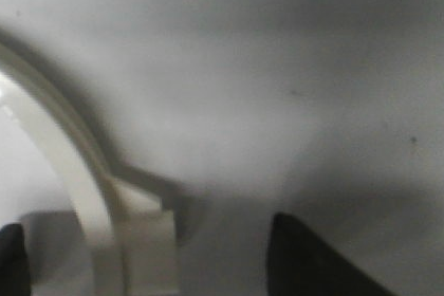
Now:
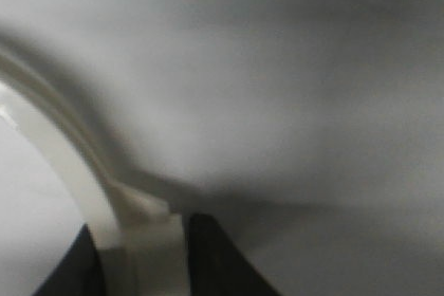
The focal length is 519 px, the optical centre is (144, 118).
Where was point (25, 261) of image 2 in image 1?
out of view
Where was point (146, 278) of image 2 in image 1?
moved
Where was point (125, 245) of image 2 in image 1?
on the gripper
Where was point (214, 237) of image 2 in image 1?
on the gripper
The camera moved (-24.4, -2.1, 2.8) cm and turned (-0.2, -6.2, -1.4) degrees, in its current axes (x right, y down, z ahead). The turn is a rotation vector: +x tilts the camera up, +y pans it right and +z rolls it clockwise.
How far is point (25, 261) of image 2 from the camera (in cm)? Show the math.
Match in image 1: out of view, so can't triangulate
Estimated depth ≈ 12.9 cm
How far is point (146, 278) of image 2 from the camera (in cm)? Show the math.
Match in image 1: it moved, so can't triangulate
Estimated depth ≈ 10.2 cm
